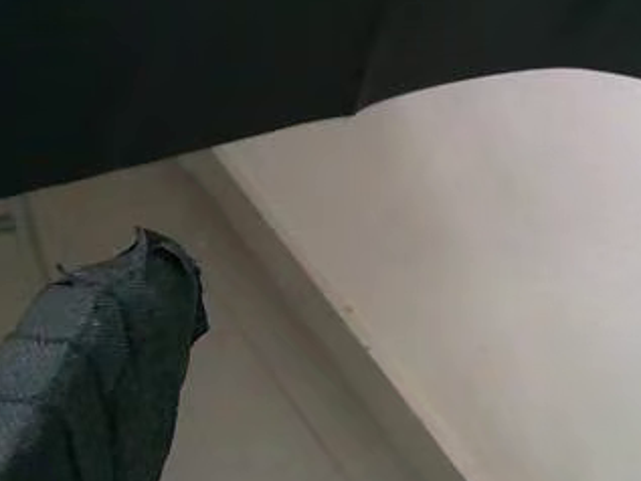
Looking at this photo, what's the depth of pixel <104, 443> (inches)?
About 3.2in
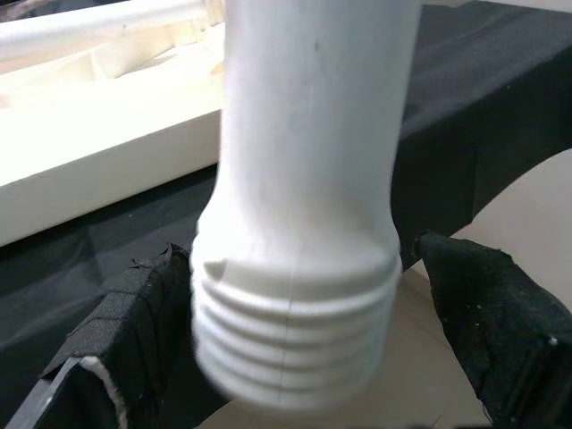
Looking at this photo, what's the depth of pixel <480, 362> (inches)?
About 2.9in
